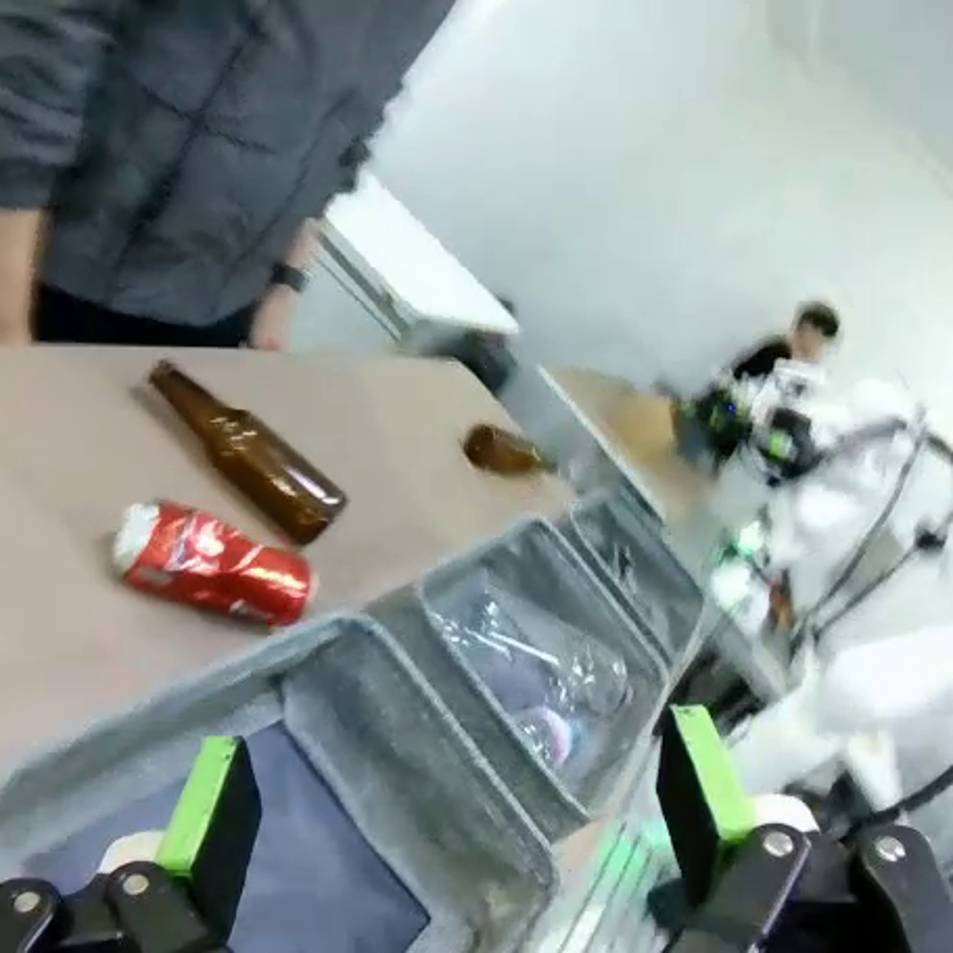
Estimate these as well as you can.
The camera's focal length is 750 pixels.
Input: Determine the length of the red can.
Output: Roughly 13.6cm.
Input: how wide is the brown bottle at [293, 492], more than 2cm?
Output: Yes.
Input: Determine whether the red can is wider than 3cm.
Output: Yes.
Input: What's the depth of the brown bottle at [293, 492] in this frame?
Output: Roughly 57.7cm.
